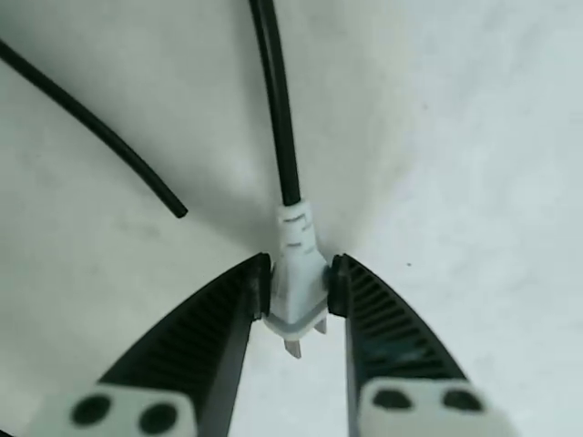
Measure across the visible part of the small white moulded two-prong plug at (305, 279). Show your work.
Physical size ≈ 1.6 cm
Edges: (273, 276), (324, 281)
Size in the image = √((324 - 273)² + (281 - 276)²) = 51 px
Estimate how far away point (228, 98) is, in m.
0.101
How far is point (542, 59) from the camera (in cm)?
9.1
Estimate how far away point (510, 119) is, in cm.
9.8
